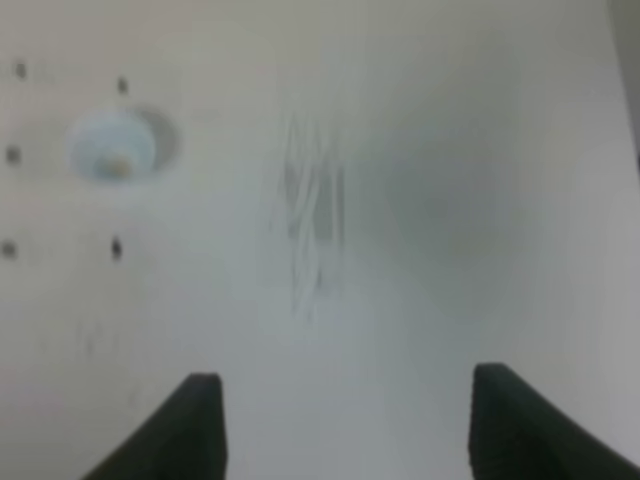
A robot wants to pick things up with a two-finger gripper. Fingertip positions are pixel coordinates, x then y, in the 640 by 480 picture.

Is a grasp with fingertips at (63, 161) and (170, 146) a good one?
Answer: Yes

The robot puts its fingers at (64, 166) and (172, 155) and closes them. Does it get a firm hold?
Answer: Yes

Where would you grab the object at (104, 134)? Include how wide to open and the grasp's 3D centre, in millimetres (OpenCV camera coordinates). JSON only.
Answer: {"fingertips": [[65, 182], [171, 140]], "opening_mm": 76, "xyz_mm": [-138, -58, 421]}

